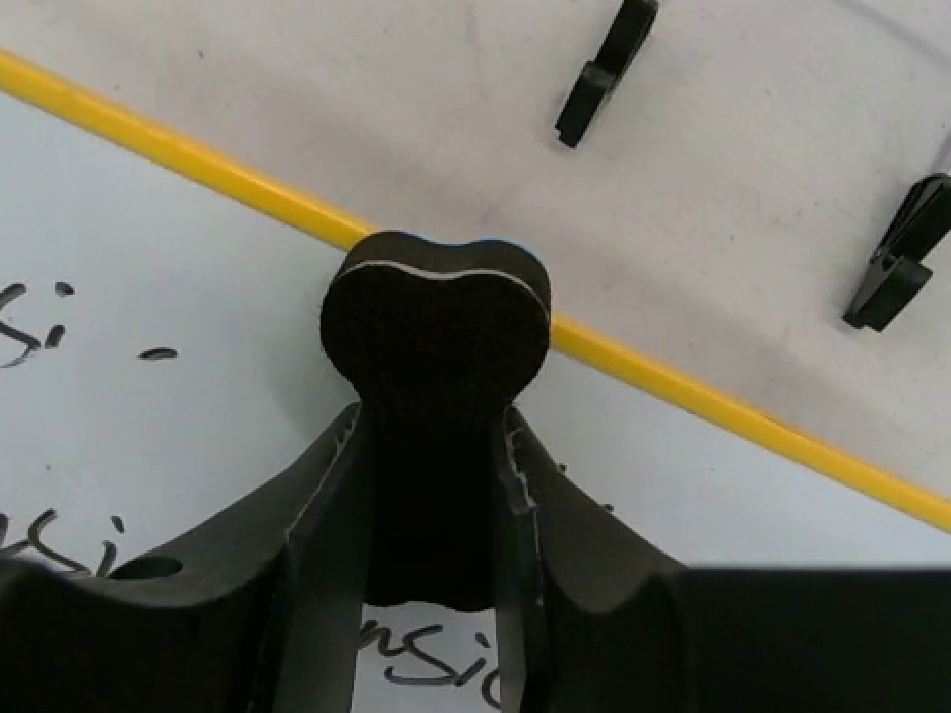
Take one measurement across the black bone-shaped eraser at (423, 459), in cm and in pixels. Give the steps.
Real size ≈ 6.8 cm
Edge pixels: (412, 600), (442, 244)
Apparent size = √((442 - 412)² + (600 - 244)²) = 357 px
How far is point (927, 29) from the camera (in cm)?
35.9
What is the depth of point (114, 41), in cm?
37.6
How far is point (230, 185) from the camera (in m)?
0.147
